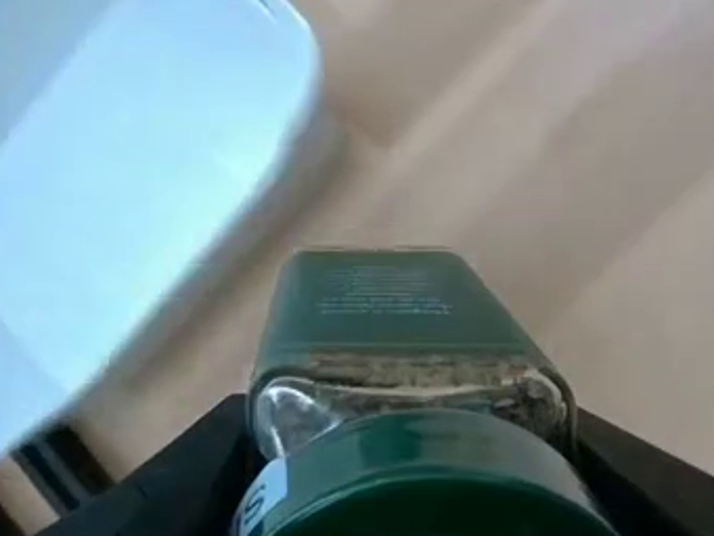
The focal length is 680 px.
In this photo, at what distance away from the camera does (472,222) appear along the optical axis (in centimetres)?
28.2

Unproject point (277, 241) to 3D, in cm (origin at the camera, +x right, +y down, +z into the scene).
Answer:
(-3.5, -1.1, 29.5)

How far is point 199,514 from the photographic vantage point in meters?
0.067

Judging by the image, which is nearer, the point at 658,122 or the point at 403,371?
the point at 403,371

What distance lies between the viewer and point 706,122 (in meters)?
0.269

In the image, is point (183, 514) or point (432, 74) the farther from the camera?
point (432, 74)

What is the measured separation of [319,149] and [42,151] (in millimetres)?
143

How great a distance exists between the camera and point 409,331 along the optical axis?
0.317 ft

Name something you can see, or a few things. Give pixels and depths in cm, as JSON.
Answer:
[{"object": "green jar", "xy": [405, 377], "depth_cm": 8.6}]

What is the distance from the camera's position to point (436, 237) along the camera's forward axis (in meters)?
0.285

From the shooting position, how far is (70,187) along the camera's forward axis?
1.031ft

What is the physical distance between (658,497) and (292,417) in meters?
0.042

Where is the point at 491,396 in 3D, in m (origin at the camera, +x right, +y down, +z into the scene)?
(0.017, 0.017, 0.087)

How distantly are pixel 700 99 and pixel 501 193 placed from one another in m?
0.081

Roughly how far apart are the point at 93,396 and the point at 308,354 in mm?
256

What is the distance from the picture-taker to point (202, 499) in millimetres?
70

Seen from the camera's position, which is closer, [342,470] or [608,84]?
[342,470]

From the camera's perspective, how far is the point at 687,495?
7.2 centimetres
